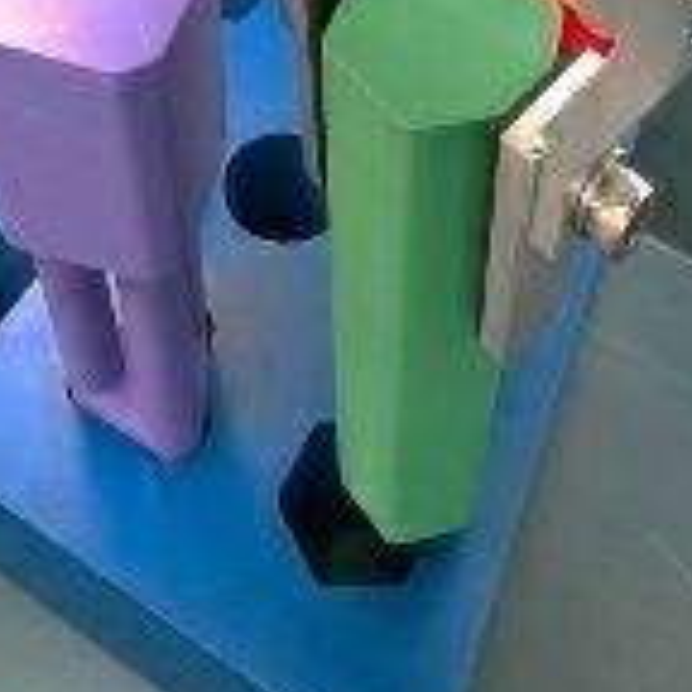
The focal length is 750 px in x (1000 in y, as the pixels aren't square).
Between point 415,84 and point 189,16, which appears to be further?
point 189,16

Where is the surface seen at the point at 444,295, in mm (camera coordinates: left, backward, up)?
(-18, -133, 7)

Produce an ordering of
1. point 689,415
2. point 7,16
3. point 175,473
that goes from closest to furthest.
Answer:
1. point 7,16
2. point 175,473
3. point 689,415

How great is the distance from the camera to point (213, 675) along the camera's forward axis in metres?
0.196

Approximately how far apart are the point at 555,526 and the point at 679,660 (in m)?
0.053

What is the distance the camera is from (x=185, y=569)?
19.6 cm

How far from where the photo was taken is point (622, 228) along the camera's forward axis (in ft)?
0.349

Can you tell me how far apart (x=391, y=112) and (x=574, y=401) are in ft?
0.664

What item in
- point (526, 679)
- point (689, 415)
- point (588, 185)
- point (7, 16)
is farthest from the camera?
point (689, 415)

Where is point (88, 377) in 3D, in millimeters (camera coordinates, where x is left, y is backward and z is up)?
(69, -208, -6)

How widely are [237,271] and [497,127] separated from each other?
0.144m

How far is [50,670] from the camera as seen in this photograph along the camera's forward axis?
0.759ft

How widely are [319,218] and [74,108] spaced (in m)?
0.165

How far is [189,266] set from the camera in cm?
18.2

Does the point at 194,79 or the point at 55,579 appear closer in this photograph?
the point at 194,79

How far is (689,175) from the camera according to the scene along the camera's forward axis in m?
0.322

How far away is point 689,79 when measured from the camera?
0.306 meters

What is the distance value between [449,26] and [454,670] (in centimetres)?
12.0

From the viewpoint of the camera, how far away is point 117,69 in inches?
5.15

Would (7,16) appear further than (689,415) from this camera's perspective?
No

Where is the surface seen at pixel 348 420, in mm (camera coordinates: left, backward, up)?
(-1, -169, -13)

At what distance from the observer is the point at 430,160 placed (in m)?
0.114

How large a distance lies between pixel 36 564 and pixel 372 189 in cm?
14.9
